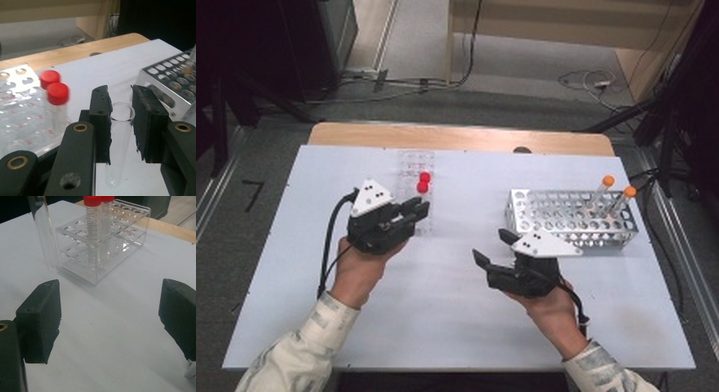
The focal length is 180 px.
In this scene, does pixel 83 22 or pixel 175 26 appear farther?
pixel 83 22

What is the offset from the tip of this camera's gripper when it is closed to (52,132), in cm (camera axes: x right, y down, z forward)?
(-6.2, 3.2, 8.2)

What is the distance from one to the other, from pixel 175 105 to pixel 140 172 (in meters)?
0.116

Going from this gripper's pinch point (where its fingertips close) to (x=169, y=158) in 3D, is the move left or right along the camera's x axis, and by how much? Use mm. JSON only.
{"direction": "right", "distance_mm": 18}

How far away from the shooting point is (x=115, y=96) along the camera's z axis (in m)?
0.358

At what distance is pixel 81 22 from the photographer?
7.240ft

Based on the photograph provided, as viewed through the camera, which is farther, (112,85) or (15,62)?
(15,62)

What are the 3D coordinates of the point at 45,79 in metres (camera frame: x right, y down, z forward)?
(-0.051, -0.018, 0.172)

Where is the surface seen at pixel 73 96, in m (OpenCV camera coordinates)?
(-0.048, -0.002, 0.342)

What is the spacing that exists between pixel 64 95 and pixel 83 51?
38.3cm

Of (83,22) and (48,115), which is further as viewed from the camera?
(83,22)

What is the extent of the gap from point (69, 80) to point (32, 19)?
1.265 meters

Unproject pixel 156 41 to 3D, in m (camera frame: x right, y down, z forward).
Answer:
(0.195, -0.189, 0.584)

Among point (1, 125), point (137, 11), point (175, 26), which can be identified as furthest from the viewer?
point (137, 11)

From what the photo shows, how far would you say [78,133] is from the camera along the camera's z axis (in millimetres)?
69

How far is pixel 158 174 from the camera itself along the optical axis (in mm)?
249

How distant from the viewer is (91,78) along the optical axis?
39.0cm

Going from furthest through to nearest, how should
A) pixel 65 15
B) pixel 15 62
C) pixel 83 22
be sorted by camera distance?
1. pixel 83 22
2. pixel 65 15
3. pixel 15 62

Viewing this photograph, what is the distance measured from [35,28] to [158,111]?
2321 mm

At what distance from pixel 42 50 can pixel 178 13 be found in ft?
4.047

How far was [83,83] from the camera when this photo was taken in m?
0.375

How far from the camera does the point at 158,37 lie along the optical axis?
1280 mm

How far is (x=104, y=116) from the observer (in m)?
0.078

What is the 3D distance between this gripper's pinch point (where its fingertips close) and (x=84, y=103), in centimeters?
22.3

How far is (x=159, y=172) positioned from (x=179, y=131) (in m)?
0.212

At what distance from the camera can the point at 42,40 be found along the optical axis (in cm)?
189.8

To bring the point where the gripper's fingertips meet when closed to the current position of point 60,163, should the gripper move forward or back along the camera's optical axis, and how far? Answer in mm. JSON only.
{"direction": "back", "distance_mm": 58}
